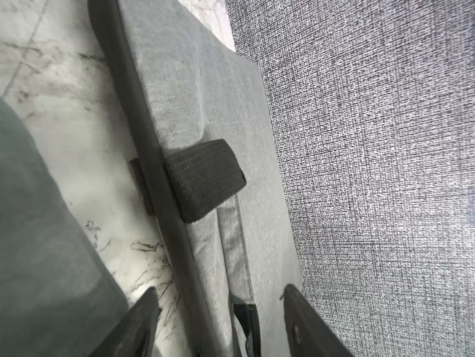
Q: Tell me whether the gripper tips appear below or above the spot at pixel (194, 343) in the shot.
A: above
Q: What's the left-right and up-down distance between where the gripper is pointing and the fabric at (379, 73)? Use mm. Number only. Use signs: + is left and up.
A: -284, 86
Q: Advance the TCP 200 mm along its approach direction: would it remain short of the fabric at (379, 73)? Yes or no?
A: yes
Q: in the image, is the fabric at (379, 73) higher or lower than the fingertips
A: higher
